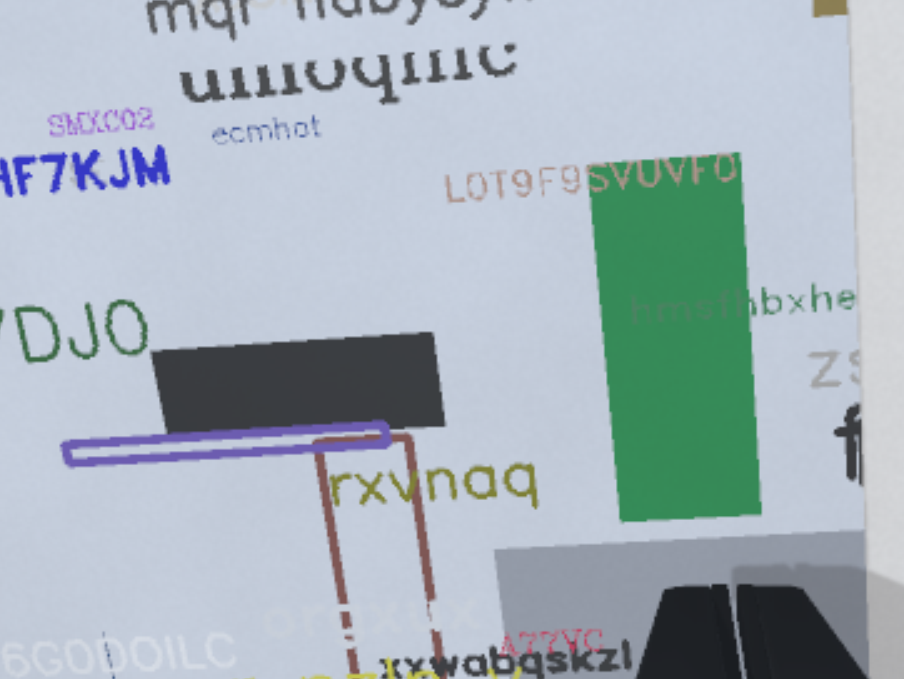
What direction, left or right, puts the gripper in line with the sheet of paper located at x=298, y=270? Left.
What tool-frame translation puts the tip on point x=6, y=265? Left 79 mm, then up 29 mm, then forward 19 mm.
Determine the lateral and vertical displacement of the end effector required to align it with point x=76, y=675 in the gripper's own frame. Left 77 mm, then down 23 mm.
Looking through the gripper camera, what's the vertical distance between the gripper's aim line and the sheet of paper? Up 29 mm.
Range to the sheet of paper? 137 mm.
